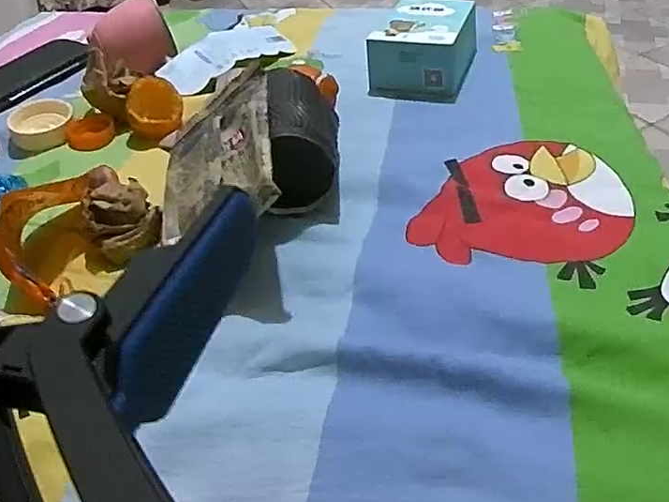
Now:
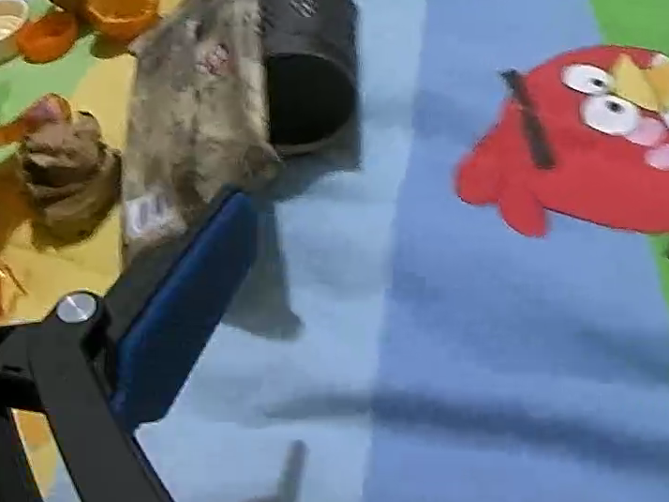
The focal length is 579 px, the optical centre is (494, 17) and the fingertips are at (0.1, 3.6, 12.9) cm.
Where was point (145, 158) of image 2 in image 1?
[181, 209]
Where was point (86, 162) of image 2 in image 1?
[137, 209]
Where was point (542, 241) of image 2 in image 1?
[466, 267]
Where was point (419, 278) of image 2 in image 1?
[376, 288]
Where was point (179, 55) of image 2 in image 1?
[208, 140]
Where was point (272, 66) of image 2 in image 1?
[276, 143]
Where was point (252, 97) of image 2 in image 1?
[264, 158]
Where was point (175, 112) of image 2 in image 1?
[206, 175]
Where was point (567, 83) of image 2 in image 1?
[494, 167]
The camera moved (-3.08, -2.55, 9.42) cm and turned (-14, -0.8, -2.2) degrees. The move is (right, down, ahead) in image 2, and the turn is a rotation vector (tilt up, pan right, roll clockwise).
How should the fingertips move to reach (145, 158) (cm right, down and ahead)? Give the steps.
Same point in image 1: (181, 209)
Lens distortion: too large to triangulate
Estimated depth ≈ 19.2 cm
Right of the camera ≈ -13.6 cm
Down from the camera ≈ 5.5 cm
From the fingertips = (right, down, depth) − fingertips = (-13.6, 5.5, 19.2) − (0.1, 3.6, 12.9) = (-13.7, 1.9, 6.3) cm
Between the fingers? no
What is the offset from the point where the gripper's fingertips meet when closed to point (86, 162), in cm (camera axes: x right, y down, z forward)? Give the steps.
Same point in image 1: (137, 209)
Lens distortion: too large to triangulate
Estimated depth ≈ 18.1 cm
Right of the camera ≈ -16.1 cm
Down from the camera ≈ 5.7 cm
From the fingertips = (right, down, depth) − fingertips = (-16.1, 5.7, 18.1) − (0.1, 3.6, 12.9) = (-16.2, 2.1, 5.2) cm
Between the fingers? no
